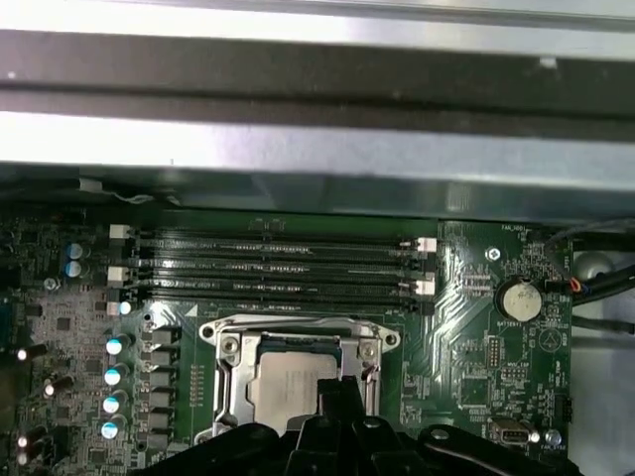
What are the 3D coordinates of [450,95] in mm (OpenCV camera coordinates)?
(19, -20, 54)

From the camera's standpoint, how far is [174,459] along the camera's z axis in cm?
9.7

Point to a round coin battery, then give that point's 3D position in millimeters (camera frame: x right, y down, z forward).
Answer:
(518,298), at (104, 29, 200)

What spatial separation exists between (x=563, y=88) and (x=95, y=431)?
0.24m

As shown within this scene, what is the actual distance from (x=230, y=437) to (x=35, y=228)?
0.545ft

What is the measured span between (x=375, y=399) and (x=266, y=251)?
0.09 m

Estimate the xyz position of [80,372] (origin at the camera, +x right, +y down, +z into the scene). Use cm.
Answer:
(-12.0, 6.7, 20.0)

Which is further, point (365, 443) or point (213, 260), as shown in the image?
point (213, 260)

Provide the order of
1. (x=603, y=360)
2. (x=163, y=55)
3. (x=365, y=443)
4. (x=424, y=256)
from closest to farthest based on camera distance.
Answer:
(x=163, y=55) < (x=365, y=443) < (x=424, y=256) < (x=603, y=360)

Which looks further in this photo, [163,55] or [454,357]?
[454,357]

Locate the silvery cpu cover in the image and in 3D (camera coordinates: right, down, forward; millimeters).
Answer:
[244, 383], at (-35, 70, 195)

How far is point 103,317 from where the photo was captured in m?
0.20

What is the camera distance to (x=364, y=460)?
0.330 ft

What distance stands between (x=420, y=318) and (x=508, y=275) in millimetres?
52

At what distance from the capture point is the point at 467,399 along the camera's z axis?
204 mm

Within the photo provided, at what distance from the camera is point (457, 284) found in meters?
0.20

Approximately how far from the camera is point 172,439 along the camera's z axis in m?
0.20

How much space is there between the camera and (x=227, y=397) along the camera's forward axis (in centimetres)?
19.7

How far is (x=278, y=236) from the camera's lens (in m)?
0.20
